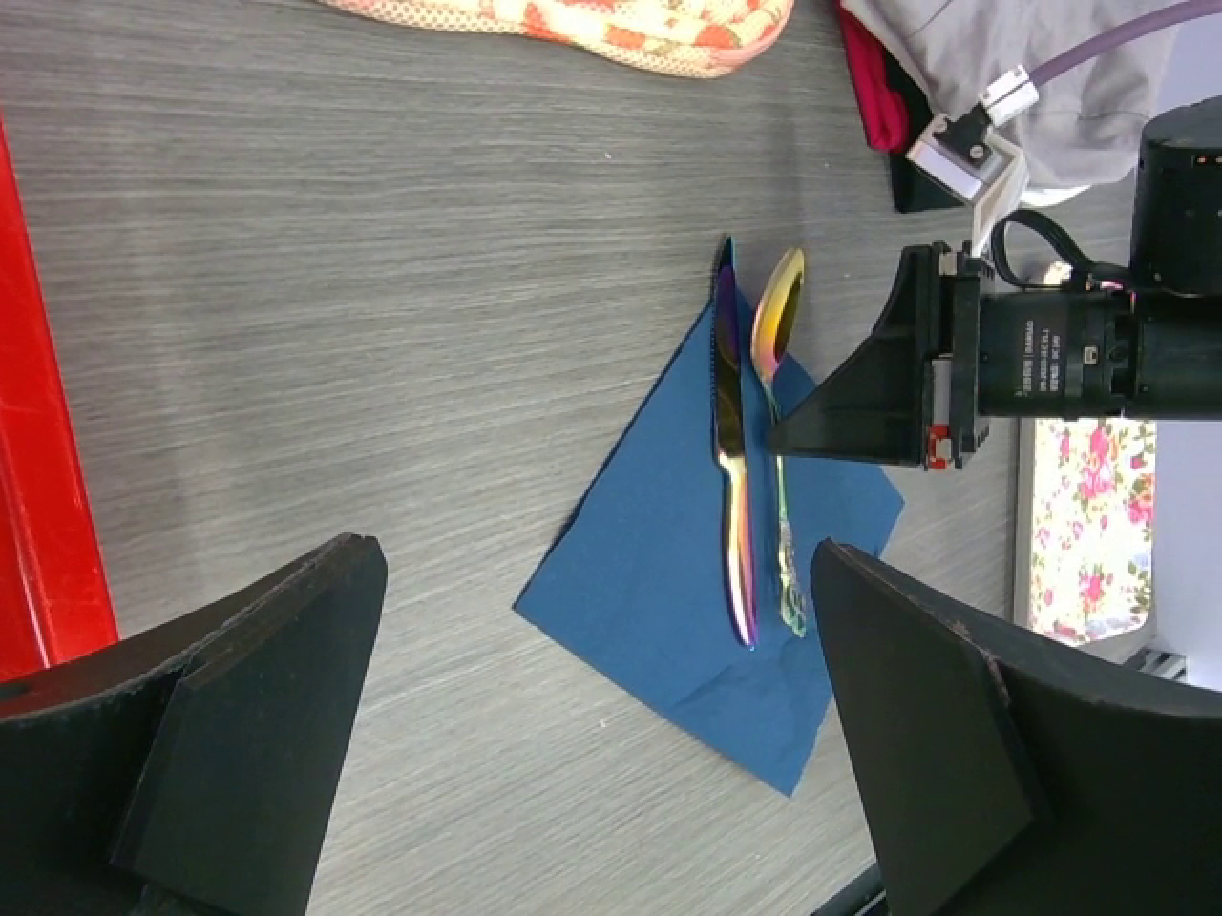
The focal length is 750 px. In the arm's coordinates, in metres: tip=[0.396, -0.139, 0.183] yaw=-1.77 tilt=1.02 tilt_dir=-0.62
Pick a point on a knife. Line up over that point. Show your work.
Knife: at (728, 344)
Spot straight below the gripper: (360, 516)
Offset right in the picture ≈ 0.183 m
Offset up in the picture ≈ 0.082 m
Picture right, in the arm's axes = (cos(yaw), sin(yaw)) = (cos(-1.77), sin(-1.77)) = (-0.198, -0.980)
Picture up, in the arm's axes = (-sin(yaw), cos(yaw)) = (0.980, -0.198)
Move = offset right × picture right + offset up × picture up = 0.183 × (-0.198, -0.980) + 0.082 × (0.980, -0.198) = (0.044, -0.196) m
Target = tip + move = (0.396, -0.139) + (0.044, -0.196) = (0.440, -0.335) m
Length of the move = √(0.044² + (-0.196)²) = 0.201 m
Lined up already (within 0.02 m)? 0.201 ≥ 0.02, so no
